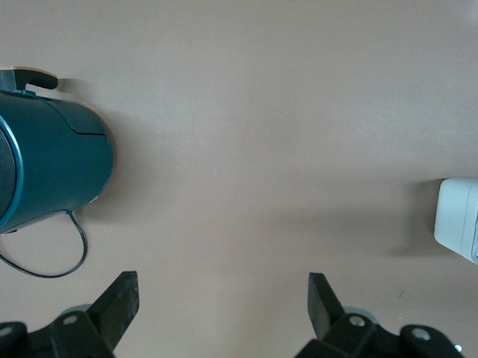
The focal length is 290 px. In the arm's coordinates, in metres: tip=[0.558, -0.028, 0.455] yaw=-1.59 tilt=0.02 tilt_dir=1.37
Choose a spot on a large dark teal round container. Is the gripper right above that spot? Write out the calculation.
Large dark teal round container: pixel (55, 145)
Where the gripper would land: (242, 193)
Offset right in the image ≈ -0.285 m
Offset up in the image ≈ 0.101 m
Image right, in the arm's axes = (cos(yaw), sin(yaw)) = (cos(-1.59), sin(-1.59)) = (-0.019, -1.000)
Image up, in the arm's axes = (-sin(yaw), cos(yaw)) = (1.000, -0.019)
Move = offset right × image right + offset up × image up = -0.285 × (-0.019, -1.000) + 0.101 × (1.000, -0.019) = (0.106, 0.283) m
Goal = tip + move = (0.558, -0.028) + (0.106, 0.283) = (0.664, 0.255) m
Length of the move = √(0.106² + 0.283²) = 0.302 m
Lined up (within 0.02 m)? 0.302 ≥ 0.02, so no
